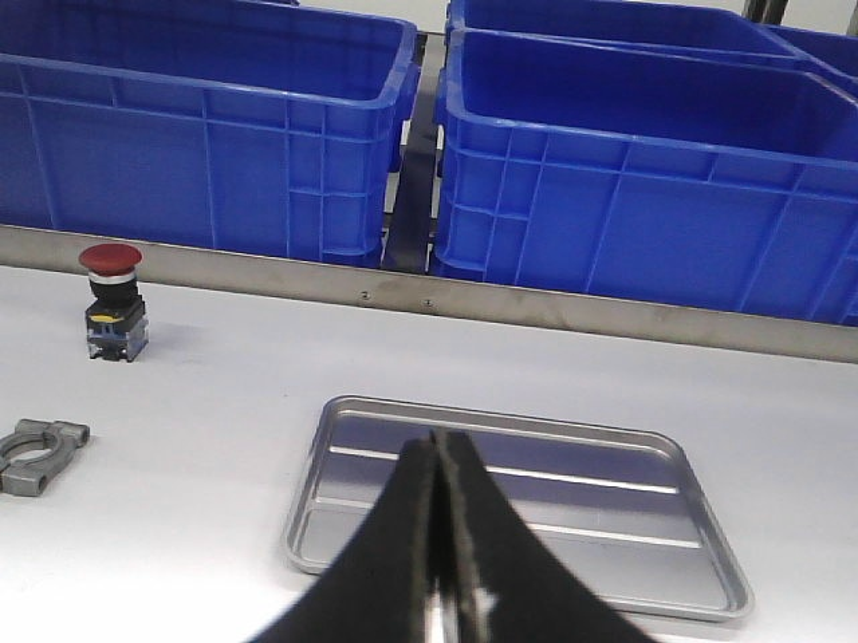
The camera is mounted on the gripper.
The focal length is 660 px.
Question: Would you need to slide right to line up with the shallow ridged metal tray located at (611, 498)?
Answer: Yes

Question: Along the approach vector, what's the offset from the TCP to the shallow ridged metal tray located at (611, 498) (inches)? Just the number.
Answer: 9.2

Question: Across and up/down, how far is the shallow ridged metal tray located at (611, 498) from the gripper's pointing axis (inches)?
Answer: right 4.2 and down 6.9

